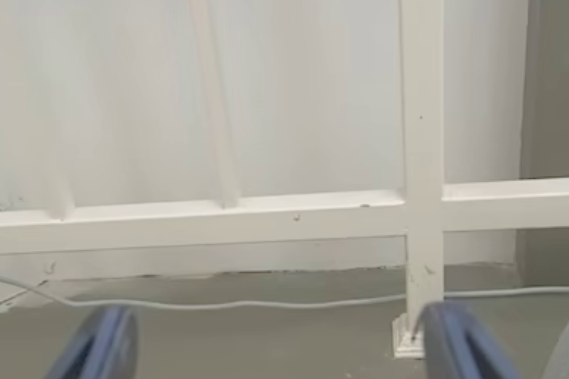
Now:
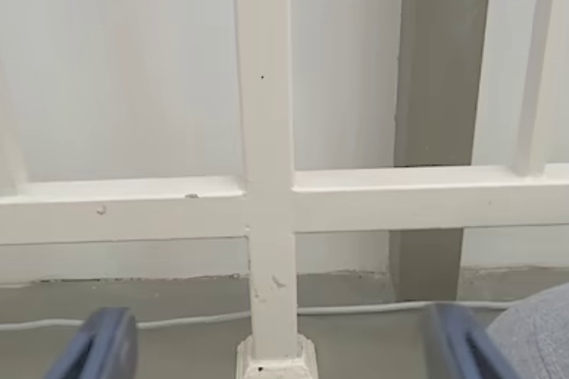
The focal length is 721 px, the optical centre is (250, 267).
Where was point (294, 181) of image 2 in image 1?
[443, 192]
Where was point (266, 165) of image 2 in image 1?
[422, 182]
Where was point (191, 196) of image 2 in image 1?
[364, 205]
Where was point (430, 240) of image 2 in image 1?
[551, 236]
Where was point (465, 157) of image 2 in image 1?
out of view
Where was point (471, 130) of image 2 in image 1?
out of view
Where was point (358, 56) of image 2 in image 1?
[487, 85]
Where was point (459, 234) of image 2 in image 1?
out of view
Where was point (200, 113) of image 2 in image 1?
[356, 136]
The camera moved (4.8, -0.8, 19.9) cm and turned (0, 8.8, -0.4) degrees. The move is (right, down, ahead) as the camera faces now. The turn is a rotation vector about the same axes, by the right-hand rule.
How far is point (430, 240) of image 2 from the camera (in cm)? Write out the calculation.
Match in image 1: (551, 236)
Lens distortion: small
Without the rotation = (551, 236) rotated by (0, -8.8, 0.4) degrees = (428, 239)
Disparity in x = 428 - 430 = -2 px, too small to triangulate
Depth by eye: about 77.7 cm
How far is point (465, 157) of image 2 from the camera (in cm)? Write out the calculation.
Match in image 1: out of view, so can't triangulate
Depth by eye: about 74.4 cm
